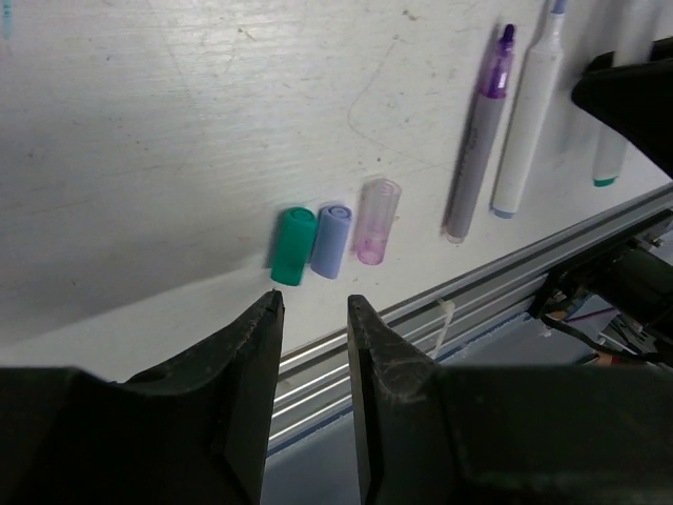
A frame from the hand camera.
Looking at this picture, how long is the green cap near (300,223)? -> 3.3 cm
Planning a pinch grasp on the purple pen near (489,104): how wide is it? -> 1.1 cm
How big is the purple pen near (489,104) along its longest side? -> 10.4 cm
